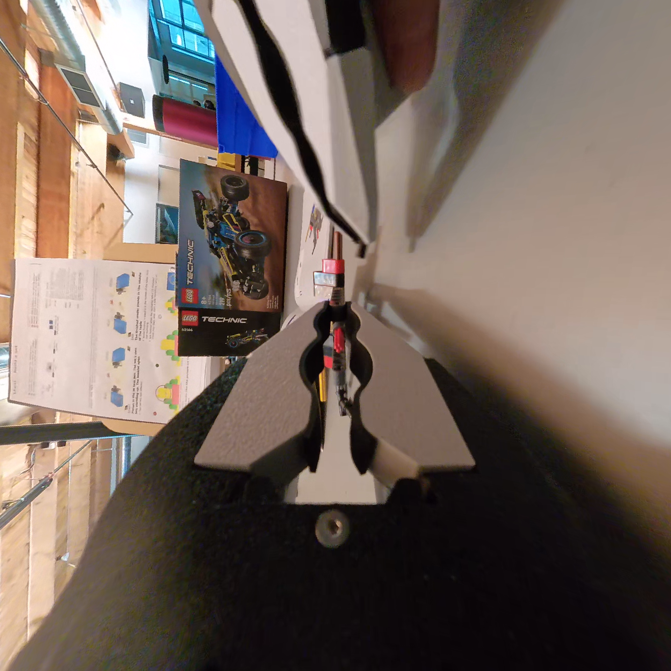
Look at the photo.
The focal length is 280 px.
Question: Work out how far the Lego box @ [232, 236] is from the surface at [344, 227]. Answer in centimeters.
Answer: 31.2 cm

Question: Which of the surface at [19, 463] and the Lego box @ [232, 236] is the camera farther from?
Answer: the surface at [19, 463]

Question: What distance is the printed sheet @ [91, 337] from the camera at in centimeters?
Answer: 51.4 cm

